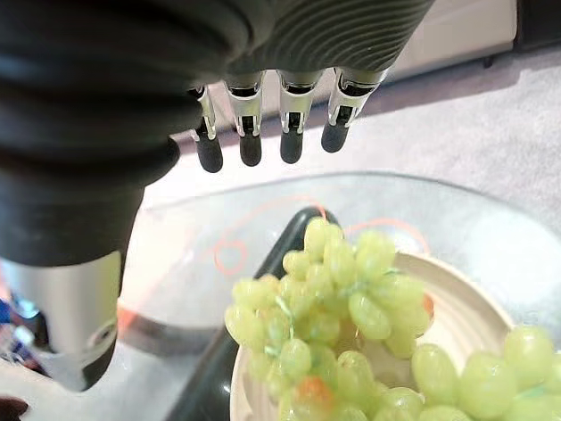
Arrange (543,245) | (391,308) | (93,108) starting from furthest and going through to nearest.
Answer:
(543,245) > (391,308) > (93,108)

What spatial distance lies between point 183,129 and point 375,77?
76 mm

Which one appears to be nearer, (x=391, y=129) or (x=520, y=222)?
(x=520, y=222)

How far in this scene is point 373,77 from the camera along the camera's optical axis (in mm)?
106

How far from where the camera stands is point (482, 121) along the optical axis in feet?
2.916

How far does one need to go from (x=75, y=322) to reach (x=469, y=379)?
0.535 feet

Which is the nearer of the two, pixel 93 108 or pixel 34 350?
pixel 93 108

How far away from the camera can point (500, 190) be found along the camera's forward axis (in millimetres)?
717

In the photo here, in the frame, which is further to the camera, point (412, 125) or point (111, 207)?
point (412, 125)

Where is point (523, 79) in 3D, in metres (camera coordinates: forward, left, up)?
(0.936, -0.762, 0.408)

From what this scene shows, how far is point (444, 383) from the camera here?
0.445 ft

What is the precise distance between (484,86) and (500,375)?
1143 millimetres

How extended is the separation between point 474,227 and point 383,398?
8.43 inches

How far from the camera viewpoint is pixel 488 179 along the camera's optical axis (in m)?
0.750

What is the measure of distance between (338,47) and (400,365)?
0.541 feet

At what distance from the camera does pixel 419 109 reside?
104.8 centimetres

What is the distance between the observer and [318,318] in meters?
0.178

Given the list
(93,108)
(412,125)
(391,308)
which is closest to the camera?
(93,108)

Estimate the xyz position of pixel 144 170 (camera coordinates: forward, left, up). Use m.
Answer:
(0.059, 0.029, 0.008)

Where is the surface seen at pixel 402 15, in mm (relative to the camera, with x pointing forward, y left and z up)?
(71, -29, 46)

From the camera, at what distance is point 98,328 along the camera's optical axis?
0.083m

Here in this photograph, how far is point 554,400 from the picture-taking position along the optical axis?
0.397 ft

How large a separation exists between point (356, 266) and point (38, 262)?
0.157 metres
